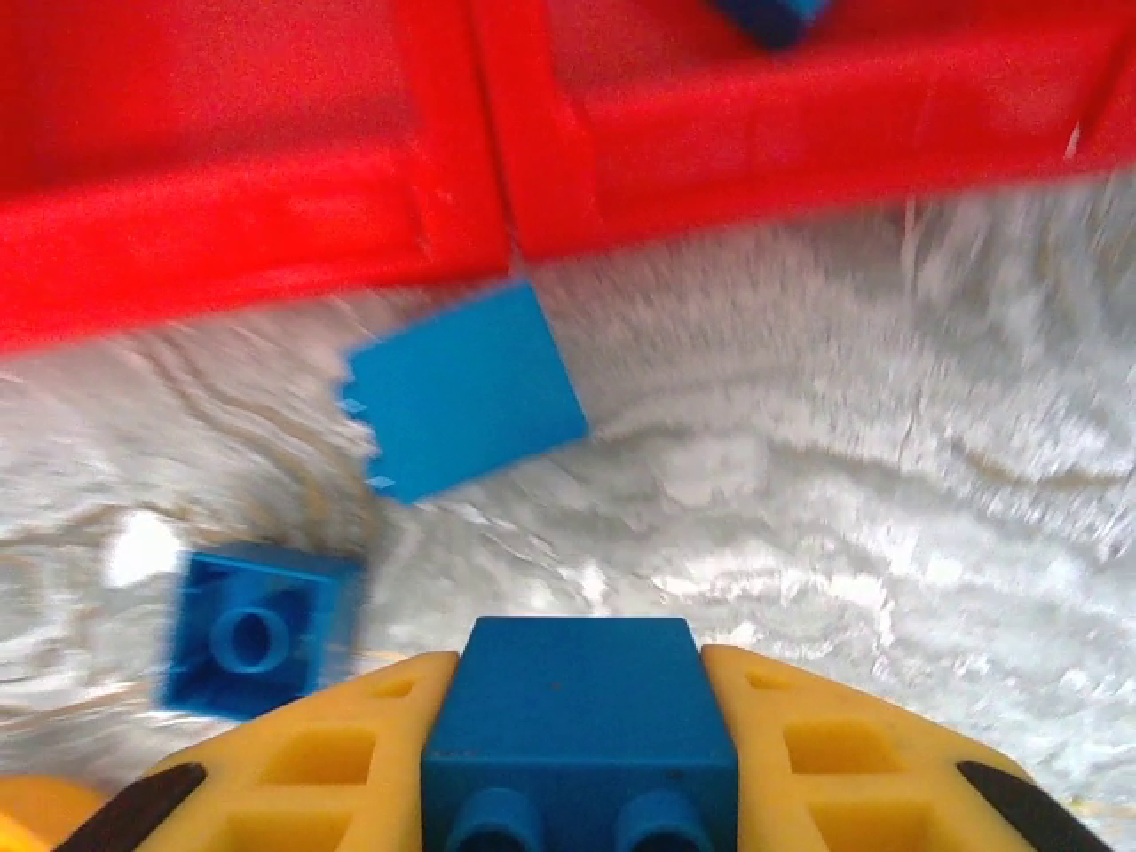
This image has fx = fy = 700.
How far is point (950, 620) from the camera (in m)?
0.15
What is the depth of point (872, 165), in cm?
12.6
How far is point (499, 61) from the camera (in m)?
0.10
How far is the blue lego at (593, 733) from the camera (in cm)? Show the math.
True size ≈ 2.7 cm
Opposite edges: (432, 733), (728, 733)
Size in the image = 728 - 432 = 296 px
Distance = focal length * true size / size in the image = 700 * 2.7 / 296 = 6.4 cm
